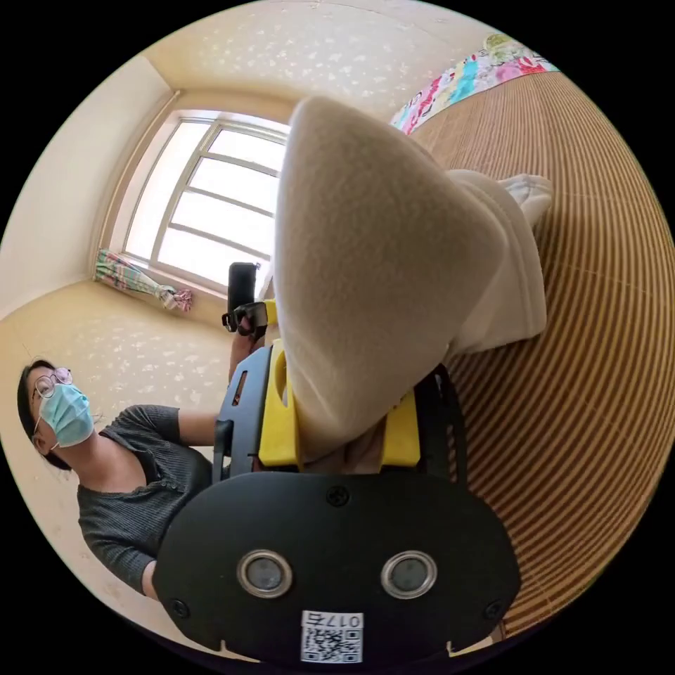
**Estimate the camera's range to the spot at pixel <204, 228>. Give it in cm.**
193.0 cm

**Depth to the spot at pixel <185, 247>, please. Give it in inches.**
77.9 in

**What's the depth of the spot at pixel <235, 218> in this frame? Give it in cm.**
195.7 cm

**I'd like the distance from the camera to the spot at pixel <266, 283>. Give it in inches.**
84.6 in

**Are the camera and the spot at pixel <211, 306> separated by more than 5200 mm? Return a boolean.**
False

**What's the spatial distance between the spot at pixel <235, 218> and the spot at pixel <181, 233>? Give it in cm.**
81.6 cm

